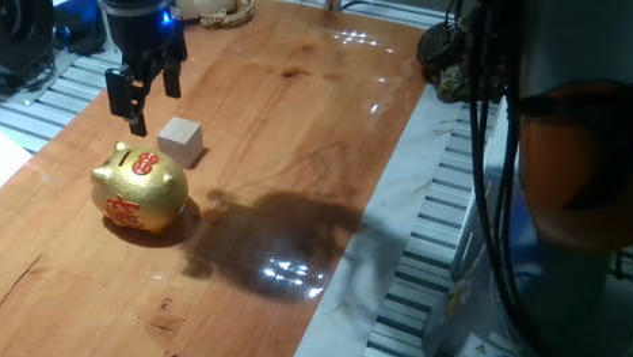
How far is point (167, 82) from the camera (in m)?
0.85
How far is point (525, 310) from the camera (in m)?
0.66
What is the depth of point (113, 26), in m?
0.72
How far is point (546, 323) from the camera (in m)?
0.66
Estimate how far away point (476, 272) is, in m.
0.70
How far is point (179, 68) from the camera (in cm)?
82.9
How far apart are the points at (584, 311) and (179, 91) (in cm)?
55.9
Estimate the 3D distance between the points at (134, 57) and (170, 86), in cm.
12.0
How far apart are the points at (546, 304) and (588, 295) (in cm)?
4.2
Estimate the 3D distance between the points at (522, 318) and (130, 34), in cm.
53.3
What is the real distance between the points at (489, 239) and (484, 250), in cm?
1.3
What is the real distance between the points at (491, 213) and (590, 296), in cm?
13.5
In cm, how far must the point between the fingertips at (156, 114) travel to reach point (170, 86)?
4.7
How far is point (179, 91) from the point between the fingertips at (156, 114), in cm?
4.8
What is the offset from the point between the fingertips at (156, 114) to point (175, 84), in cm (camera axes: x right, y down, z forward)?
2.5, -4.2, 0.7
